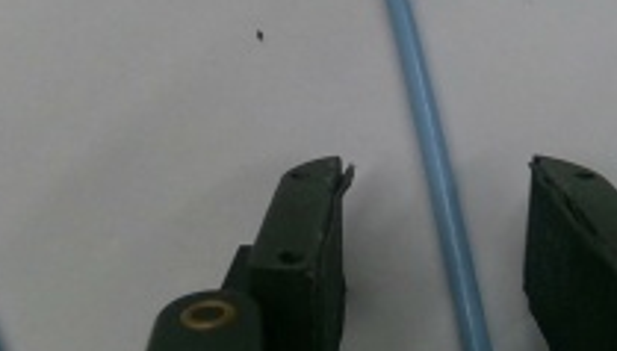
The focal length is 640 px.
### From the camera, how far is pixel <385, 81>? Round it.
Approximately 12 cm.

### Work out how far pixel <376, 293> is from pixel <411, 255>. Round it.
Somewhere around 1 cm.

### How far is pixel <376, 293> from me, looking through this camera? Round it.
11 cm.

### Is pixel <414, 151> more distant from the camera than 20 cm? (yes/no)
No

### Is pixel <411, 255> less than 20 cm away from where the picture was taken? (yes/no)
Yes

### distance from camera to pixel <87, 275>? Round it.
I'd say 12 cm.

### What's the camera depth reading for pixel <7, 181>? Round it.
Close to 12 cm.

